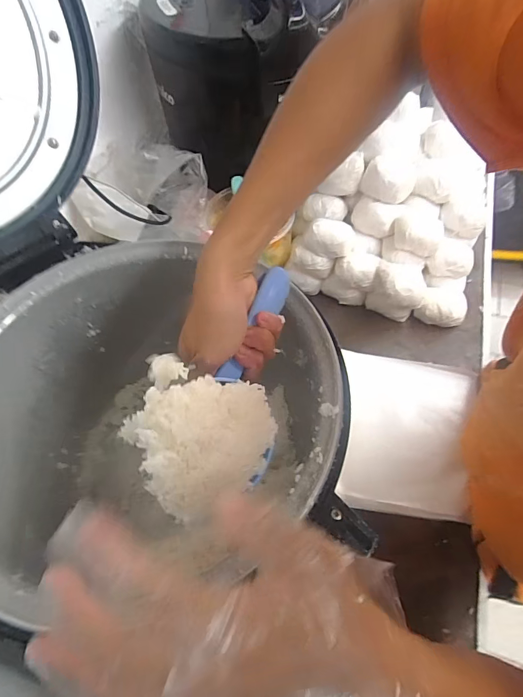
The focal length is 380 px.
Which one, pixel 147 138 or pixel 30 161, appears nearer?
pixel 30 161

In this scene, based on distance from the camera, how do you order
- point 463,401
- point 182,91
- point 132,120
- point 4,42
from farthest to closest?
point 132,120 → point 182,91 → point 463,401 → point 4,42

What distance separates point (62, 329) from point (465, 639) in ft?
2.073

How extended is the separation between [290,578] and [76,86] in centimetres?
49.5

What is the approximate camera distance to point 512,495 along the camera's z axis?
0.388 m

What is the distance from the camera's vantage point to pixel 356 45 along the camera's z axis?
0.926 ft

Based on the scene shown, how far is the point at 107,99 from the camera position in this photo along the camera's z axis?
2.722ft

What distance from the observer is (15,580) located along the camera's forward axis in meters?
0.267

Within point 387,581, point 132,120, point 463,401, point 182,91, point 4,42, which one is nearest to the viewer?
point 387,581

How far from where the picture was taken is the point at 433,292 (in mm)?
742

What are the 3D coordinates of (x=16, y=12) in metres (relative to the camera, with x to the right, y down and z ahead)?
(-0.231, -0.317, 0.364)

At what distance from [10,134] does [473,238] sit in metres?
0.764

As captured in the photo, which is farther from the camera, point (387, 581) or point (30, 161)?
point (30, 161)

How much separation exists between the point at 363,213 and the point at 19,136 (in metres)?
0.571

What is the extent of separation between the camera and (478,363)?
68.5 cm

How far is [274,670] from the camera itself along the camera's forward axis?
0.579 ft

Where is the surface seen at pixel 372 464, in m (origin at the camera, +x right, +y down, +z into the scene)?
(0.177, 0.185, 0.614)

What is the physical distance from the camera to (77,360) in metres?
0.488

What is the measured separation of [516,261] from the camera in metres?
1.774

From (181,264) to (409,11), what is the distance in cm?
29.7

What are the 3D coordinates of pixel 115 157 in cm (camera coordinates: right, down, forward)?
(-33.4, -43.5, 87.7)

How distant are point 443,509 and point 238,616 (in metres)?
0.509

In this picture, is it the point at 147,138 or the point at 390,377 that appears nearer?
the point at 390,377
